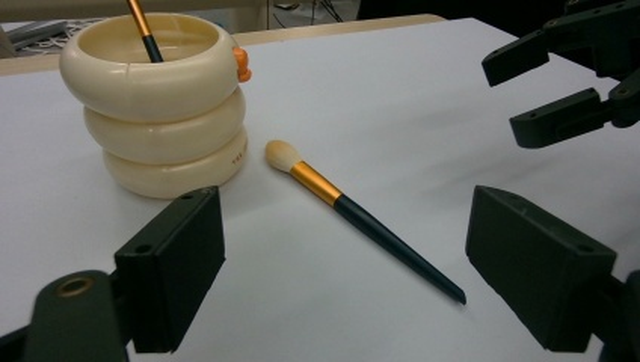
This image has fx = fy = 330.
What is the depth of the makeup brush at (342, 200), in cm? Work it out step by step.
Physical size ≈ 17.1 cm
Endpoints: (268, 146), (458, 286)
Size in the image = √((458 − 268)² + (286 − 146)²) = 236 px
Depth = focal length × physical size / size in the image = 330 × 17.1 / 236 = 23.9 cm
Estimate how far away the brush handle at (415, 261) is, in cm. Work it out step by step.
Physical size ≈ 10.3 cm
Endpoints: (337, 200), (465, 301)
Size in the image = √((465 − 337)² + (301 − 200)²) = 163 px
Depth = focal length × physical size / size in the image = 330 × 10.3 / 163 = 20.9 cm
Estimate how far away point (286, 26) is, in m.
2.190
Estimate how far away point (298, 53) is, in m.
0.440
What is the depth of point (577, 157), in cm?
32.4
